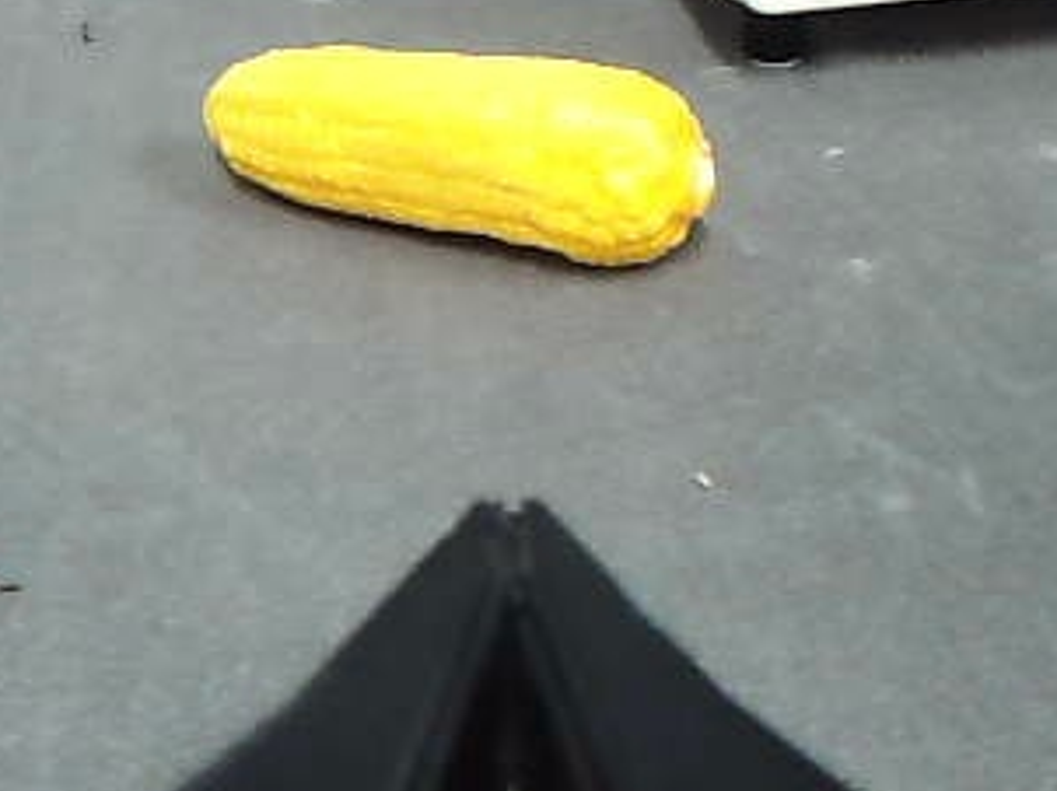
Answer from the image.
Is the corn located at <544, 152>'s width under 0.02 metres? Answer: no
How far does the camera sit from the corn located at <544, 152> in metres? Answer: Somewhere near 0.355 metres.
